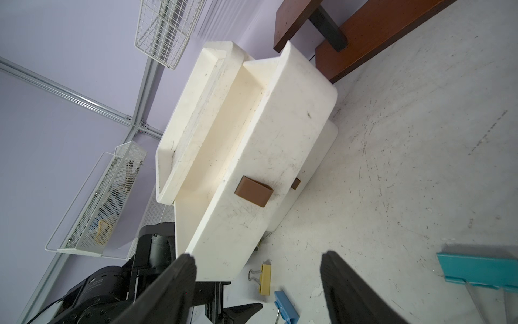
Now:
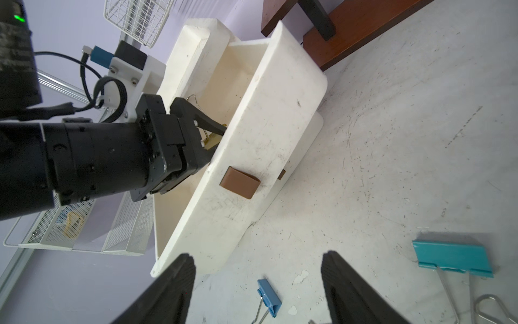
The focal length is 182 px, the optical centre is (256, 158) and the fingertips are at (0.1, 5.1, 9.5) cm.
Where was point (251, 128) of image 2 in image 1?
[264, 139]
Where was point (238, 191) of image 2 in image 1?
[252, 199]
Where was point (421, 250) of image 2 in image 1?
[447, 263]
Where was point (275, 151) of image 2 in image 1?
[287, 161]
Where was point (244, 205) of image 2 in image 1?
[258, 213]
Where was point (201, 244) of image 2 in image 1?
[217, 250]
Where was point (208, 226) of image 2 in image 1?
[224, 233]
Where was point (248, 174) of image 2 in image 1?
[261, 183]
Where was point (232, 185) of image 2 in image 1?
[246, 193]
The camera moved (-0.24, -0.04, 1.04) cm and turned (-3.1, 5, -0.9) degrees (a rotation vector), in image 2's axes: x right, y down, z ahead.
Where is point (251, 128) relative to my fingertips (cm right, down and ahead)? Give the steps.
Same point in image 1: (264, 139)
Lens distortion: small
Without the rotation = (264, 139) rotated by (3.1, -5, 0.9) degrees = (248, 129)
Disparity in x = 248 - 251 = -3 px, too small to triangulate
Estimated depth ≈ 16.6 cm
Right of the camera = (x - centre x) × depth / focal length = (251 - 256) × 16.6 / 182 = -0.5 cm
Down from the camera = (y - centre y) × depth / focal length = (128 - 158) × 16.6 / 182 = -2.7 cm
From the fingertips = (right, down, depth) - fingertips = (-0.5, -2.7, 16.6) - (0.1, 5.1, 9.5) = (-0.6, -7.8, 7.1) cm
If I closed now, would that point be between the fingertips? no
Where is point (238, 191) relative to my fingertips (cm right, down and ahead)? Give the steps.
Same point in image 1: (252, 199)
Lens distortion: small
Without the rotation = (252, 199) rotated by (3.1, -5, 0.9) degrees = (236, 189)
Disparity in x = 236 - 238 = -2 px, too small to triangulate
Estimated depth ≈ 17.5 cm
Right of the camera ≈ -1.7 cm
Down from the camera ≈ 2.9 cm
From the fingertips = (right, down, depth) - fingertips = (-1.7, 2.9, 17.5) - (0.1, 5.1, 9.5) = (-1.8, -2.2, 8.0) cm
If I closed now, would that point be between the fingertips? no
